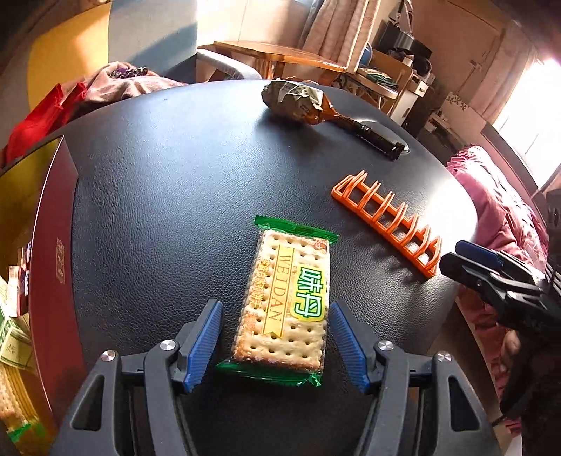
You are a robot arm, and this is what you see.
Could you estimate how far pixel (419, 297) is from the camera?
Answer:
about 17.0 centimeters
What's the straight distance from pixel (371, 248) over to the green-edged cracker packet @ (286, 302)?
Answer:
about 11.1 centimeters
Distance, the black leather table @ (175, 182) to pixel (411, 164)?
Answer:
about 39.4 centimeters
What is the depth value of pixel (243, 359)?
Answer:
about 9.9 centimeters
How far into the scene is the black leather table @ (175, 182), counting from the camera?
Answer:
about 17.8 centimeters
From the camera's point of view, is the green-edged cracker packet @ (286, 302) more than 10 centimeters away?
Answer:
yes
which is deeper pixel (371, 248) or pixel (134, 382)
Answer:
pixel (371, 248)
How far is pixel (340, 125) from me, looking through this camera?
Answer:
about 32.4 centimeters
